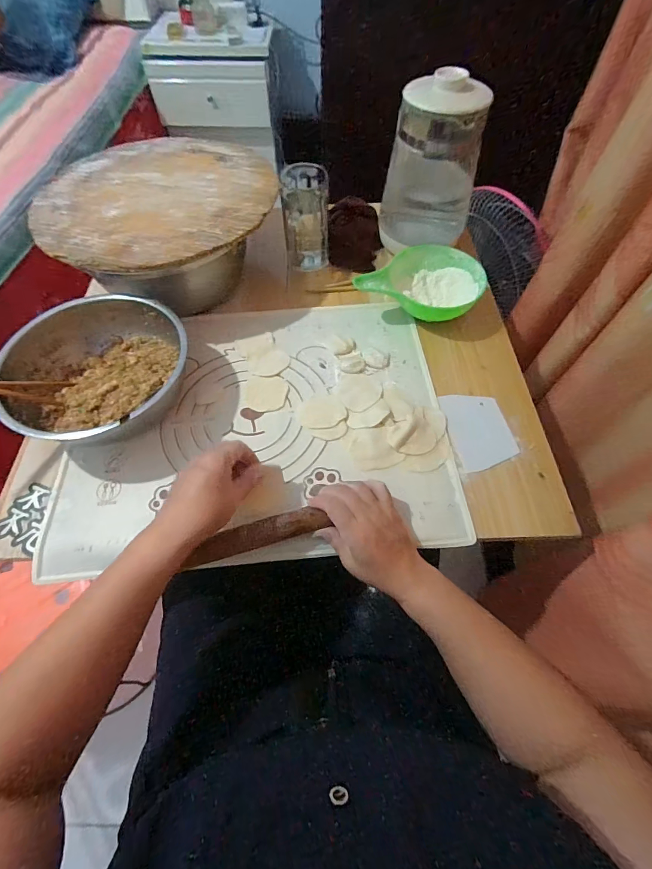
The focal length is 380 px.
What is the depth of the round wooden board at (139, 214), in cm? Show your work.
Edges: (28, 226), (278, 184)
Real size ≈ 39.0 cm
Size in pixels = sqrt((278 - 28)^2 + (226 - 184)^2) = 254 px
Depth = focal length * real size / size in pixels = 380 * 39.0 / 254 = 58.3 cm
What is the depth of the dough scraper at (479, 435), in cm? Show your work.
Edges: (457, 395), (483, 471)
Real size ≈ 10.9 cm
Size in pixels = sqrt((483 - 457)^2 + (471 - 395)^2) = 80 px
Depth = focal length * real size / size in pixels = 380 * 10.9 / 80 = 51.8 cm
